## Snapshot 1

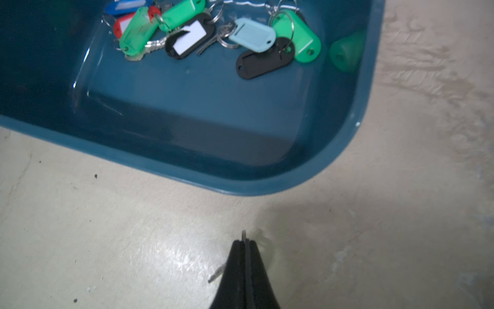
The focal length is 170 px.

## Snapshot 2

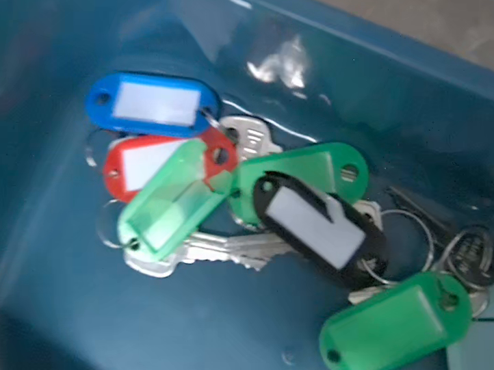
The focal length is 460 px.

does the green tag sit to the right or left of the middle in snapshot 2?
right

